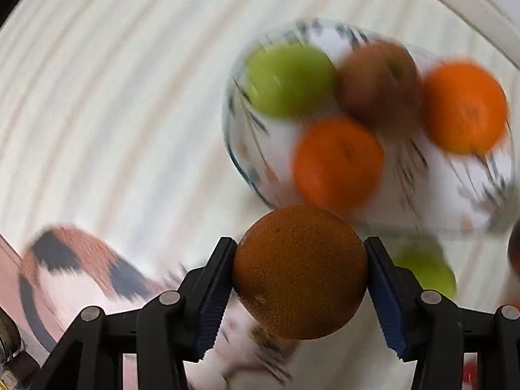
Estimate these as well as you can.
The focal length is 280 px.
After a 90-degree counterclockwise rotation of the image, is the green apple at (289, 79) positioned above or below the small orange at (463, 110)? Below
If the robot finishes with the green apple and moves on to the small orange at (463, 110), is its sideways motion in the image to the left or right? Right
